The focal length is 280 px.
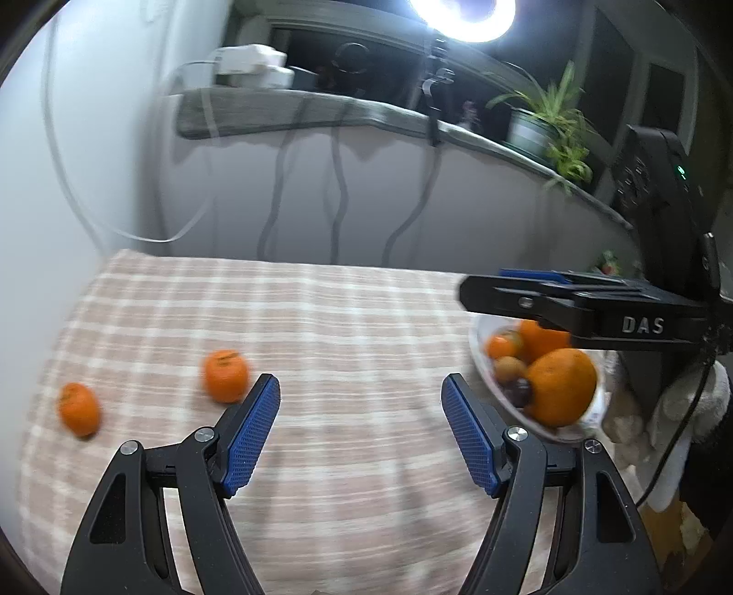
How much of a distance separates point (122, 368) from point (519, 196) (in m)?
0.70

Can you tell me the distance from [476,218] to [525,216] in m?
0.14

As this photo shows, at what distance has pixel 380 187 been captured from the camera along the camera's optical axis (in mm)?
463

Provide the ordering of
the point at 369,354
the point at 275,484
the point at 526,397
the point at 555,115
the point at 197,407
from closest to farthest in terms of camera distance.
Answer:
the point at 275,484 → the point at 197,407 → the point at 526,397 → the point at 369,354 → the point at 555,115

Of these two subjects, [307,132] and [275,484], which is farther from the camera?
[307,132]

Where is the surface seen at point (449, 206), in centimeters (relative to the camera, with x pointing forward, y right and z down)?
(50.9, 17.2, -19.1)

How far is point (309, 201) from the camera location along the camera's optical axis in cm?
45.6

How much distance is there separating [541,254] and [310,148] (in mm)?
631

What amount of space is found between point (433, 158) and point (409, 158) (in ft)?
0.15

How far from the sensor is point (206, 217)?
1.404 feet

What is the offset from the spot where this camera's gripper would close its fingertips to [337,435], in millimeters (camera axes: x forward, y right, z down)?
(50, -16, 56)

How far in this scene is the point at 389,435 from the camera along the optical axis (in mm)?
188

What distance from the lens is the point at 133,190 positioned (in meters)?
0.29

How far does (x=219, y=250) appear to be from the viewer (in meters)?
0.48

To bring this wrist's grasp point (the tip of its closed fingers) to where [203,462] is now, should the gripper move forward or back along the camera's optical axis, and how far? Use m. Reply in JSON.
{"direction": "back", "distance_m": 0.070}

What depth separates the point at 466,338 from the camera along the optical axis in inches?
11.31

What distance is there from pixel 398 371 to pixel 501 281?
0.14 meters

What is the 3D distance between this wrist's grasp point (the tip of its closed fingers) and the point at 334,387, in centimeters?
8.7

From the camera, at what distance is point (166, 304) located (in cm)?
22.7

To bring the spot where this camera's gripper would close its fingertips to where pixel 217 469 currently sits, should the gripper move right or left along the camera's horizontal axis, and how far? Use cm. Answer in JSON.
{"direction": "left", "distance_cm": 4.1}

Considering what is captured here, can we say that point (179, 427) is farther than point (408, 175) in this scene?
No

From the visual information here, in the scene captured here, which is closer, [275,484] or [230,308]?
[275,484]

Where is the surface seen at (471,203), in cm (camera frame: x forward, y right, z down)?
(51.2, 22.1, -20.3)

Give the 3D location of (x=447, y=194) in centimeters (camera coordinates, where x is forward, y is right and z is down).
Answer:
(49.0, 16.4, -21.0)

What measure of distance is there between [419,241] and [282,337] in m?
0.40

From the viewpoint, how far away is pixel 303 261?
53.2 centimetres

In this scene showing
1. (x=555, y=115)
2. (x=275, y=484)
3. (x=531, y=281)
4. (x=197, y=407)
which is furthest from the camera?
(x=555, y=115)
